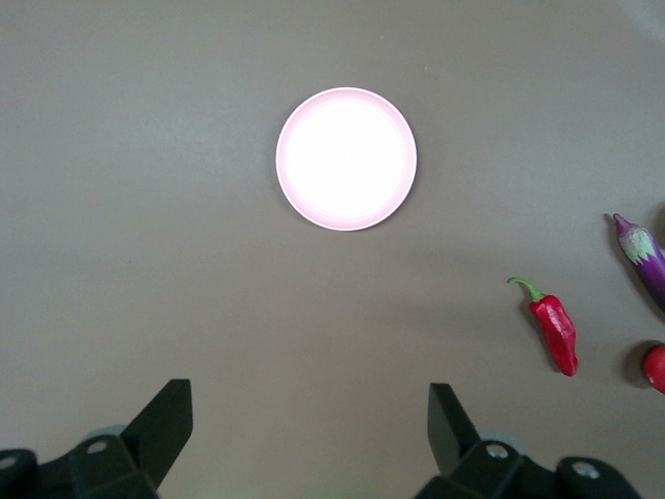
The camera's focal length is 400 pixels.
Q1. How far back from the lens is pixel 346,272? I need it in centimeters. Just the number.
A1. 61.8

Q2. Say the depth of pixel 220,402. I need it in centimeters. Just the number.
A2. 65.8

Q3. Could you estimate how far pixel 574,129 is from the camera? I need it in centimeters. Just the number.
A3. 57.6

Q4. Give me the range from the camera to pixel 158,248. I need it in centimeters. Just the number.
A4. 62.3

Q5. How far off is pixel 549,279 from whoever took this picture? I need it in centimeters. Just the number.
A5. 61.0

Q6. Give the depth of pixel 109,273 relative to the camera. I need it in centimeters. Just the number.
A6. 63.1

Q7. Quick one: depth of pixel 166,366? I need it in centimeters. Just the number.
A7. 65.2

